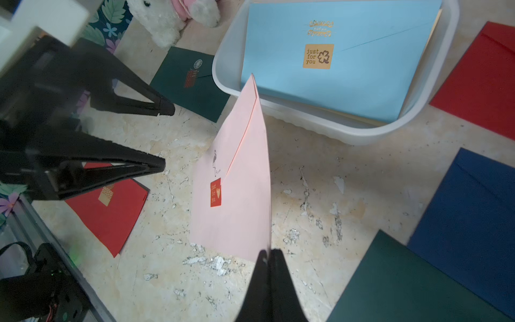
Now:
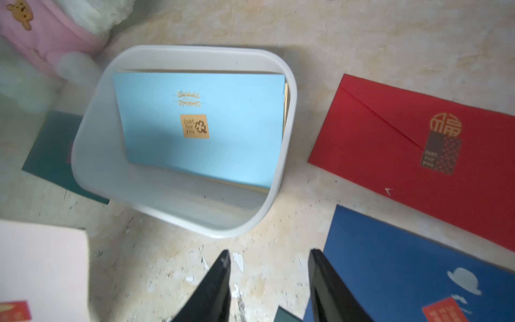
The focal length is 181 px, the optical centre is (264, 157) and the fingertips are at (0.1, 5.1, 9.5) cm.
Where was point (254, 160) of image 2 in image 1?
[375, 90]
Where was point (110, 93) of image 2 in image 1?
[243, 24]
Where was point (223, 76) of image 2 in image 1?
[365, 3]
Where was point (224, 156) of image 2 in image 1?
[341, 86]
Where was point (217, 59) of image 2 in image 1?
out of view
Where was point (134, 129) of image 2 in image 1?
[255, 58]
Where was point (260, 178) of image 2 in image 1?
[376, 110]
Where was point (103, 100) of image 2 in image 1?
[235, 30]
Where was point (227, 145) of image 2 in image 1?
[348, 76]
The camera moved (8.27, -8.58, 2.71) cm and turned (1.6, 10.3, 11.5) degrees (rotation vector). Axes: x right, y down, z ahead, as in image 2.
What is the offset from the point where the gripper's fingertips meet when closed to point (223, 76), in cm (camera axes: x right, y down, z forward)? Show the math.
Match in image 1: (365, 3)
Lens distortion: small
With the camera's turn undone = (365, 3) rotated by (-1.6, -10.3, -11.5) degrees = (296, 8)
Parallax in x = 296 - 223 = 73 px
Pixels from centre = 296 - 264 = 32 px
Depth = (focal length * move right - pixels from centre * move ahead) / parallax = (181 * 8.27 - 32 * 2.71) / 73 = (1496.87 - 86.72) / 73 = 1410.15 / 73 = 19.3 cm
Right of the camera: about -4.4 cm
Down from the camera: about -8.0 cm
From the fingertips = (right, down, depth) - fingertips = (-4.4, -8.0, 19.3) - (0.1, 5.1, 9.5) = (-4.5, -13.1, 9.8) cm
Between the fingers? no
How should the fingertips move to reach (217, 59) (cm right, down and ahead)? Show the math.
Match in image 1: out of view, so can't triangulate
Estimated depth: about 19.5 cm
Right of the camera: about -5.1 cm
Down from the camera: about -9.9 cm
From the fingertips = (right, down, depth) - fingertips = (-5.1, -9.9, 19.5) - (0.1, 5.1, 9.5) = (-5.2, -15.0, 10.0) cm
Between the fingers? no
